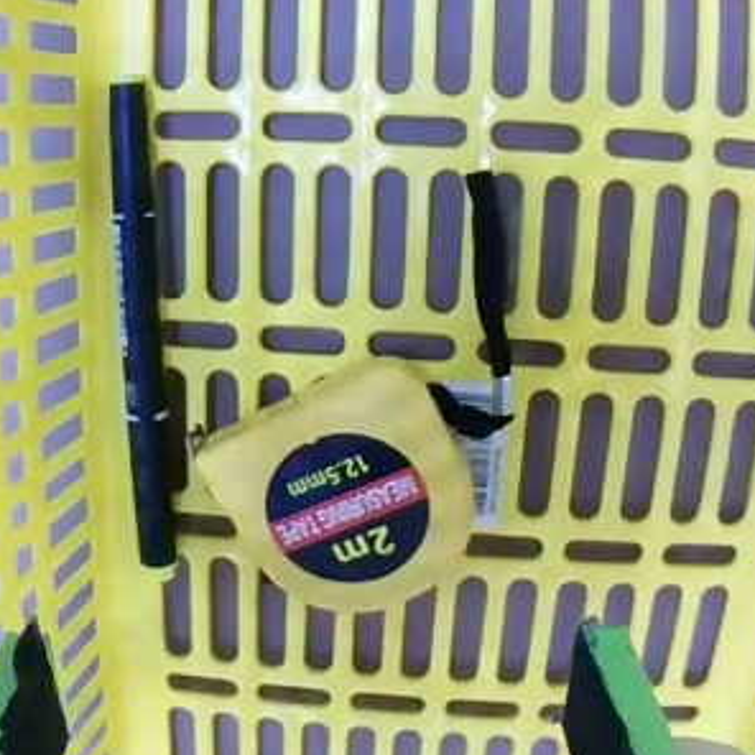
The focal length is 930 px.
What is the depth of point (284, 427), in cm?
21.9
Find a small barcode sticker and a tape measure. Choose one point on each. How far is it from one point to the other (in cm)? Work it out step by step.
Small barcode sticker: pixel (488, 452), depth ≈ 23.4 cm
Tape measure: pixel (345, 485), depth ≈ 21.9 cm
Offset in the image plane ≈ 3.8 cm
Depth offset = 23.4 - 21.9 = 1.5 cm
Total distance = √(offset in the image plane² + depth offset²) = √(3.8² + 1.5²) = 4.1 cm
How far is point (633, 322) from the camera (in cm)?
22.0
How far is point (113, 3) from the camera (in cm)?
21.6
